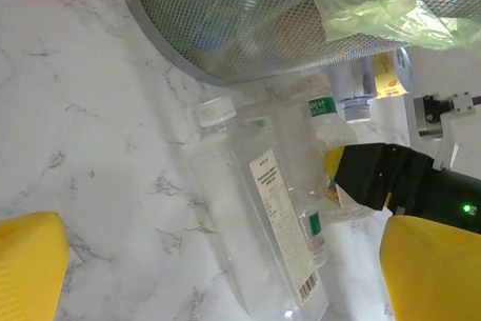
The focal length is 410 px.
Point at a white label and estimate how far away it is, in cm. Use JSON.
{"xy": [282, 208], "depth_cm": 33.4}
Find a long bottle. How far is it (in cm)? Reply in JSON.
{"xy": [268, 235], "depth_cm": 32.2}
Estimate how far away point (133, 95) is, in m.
0.321
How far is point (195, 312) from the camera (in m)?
0.322
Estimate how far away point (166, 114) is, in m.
0.341
